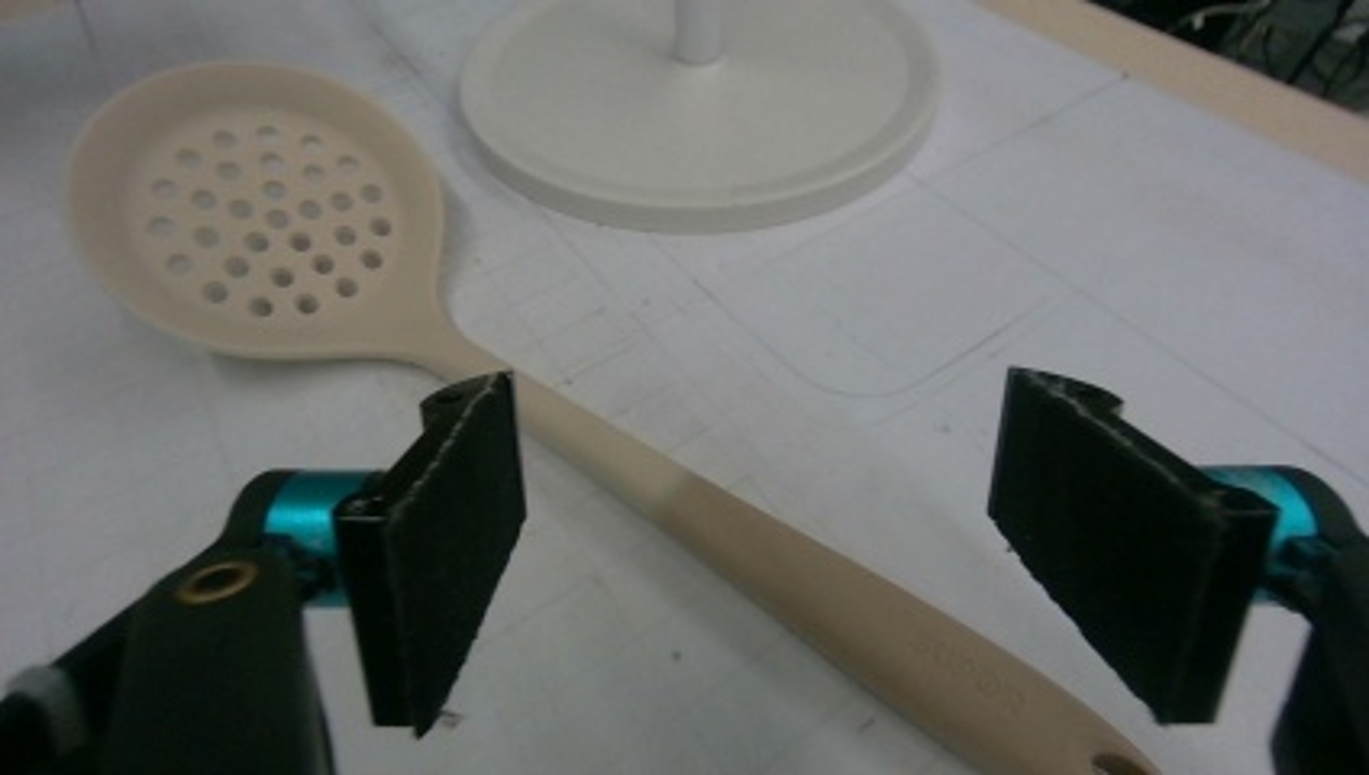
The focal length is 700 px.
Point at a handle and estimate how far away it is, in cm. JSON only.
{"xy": [947, 679], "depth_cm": 14.3}
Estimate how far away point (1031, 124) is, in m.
0.289
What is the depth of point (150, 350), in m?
0.227
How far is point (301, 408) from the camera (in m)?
0.211
